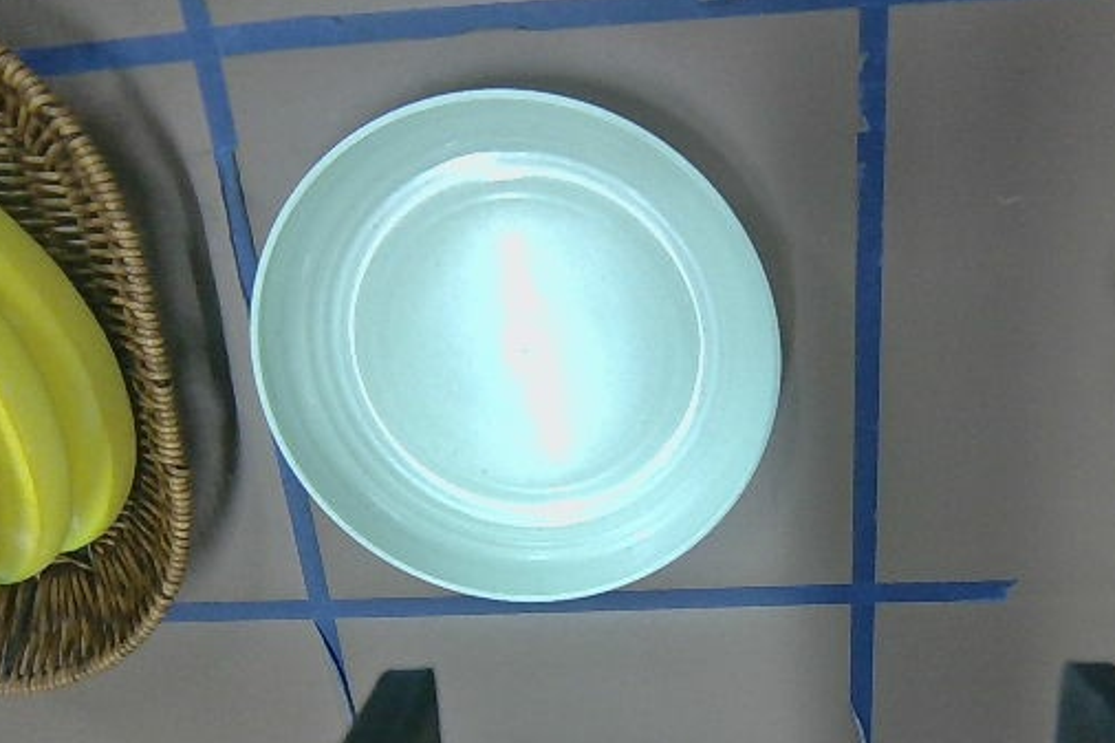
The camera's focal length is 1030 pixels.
To fit around the pale mint plate, the fingers should spread 19.6 cm.
